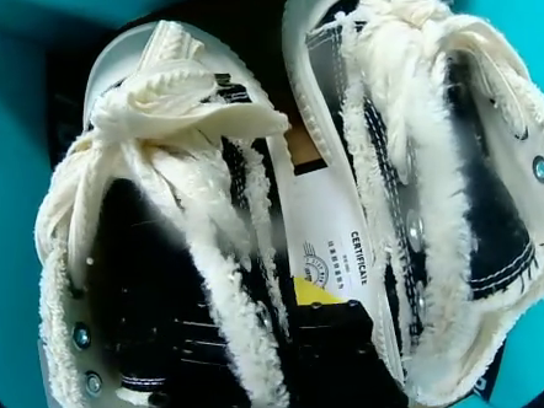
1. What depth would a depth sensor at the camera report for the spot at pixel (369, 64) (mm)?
67
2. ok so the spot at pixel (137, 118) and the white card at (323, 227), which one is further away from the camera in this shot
white card at (323, 227)
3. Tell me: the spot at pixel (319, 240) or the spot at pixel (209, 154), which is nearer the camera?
spot at pixel (209, 154)
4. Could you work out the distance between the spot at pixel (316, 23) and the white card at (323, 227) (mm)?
105
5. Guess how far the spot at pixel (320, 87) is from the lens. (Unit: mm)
97
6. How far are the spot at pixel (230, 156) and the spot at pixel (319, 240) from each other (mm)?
86
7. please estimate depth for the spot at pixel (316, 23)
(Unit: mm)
87
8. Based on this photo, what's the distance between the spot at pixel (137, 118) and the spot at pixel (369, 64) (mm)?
69
